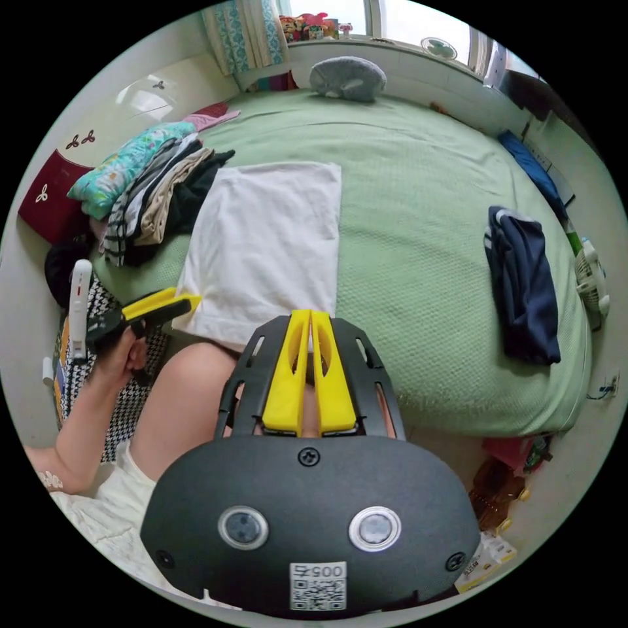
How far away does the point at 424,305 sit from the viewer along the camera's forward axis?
0.725 ft

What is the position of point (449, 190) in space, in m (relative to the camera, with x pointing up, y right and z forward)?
(0.271, 0.286, 0.270)

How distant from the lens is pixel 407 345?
213mm

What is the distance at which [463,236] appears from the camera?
238 millimetres

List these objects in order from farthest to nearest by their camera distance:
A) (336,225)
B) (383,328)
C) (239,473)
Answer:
(336,225)
(383,328)
(239,473)

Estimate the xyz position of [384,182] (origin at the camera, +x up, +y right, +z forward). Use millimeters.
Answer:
(259, 133, 282)

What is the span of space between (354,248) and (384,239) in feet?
0.161

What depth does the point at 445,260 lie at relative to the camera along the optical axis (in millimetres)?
233

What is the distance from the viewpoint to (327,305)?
0.759 ft

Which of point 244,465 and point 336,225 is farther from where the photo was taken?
point 336,225

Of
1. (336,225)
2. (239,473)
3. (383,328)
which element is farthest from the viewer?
(336,225)

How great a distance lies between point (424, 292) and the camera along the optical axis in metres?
0.225

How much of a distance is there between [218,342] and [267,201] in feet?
0.853

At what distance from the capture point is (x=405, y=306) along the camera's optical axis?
0.224 metres

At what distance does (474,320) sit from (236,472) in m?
0.308

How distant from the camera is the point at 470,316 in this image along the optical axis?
0.688ft

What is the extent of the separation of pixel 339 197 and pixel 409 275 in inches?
7.11

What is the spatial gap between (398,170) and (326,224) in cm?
23.7

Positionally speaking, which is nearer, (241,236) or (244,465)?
(244,465)

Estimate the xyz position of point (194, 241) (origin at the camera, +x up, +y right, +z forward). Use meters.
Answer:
(0.143, -0.230, 0.284)

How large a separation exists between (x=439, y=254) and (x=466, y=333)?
0.126 metres

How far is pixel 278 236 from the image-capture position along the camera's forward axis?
0.885 ft
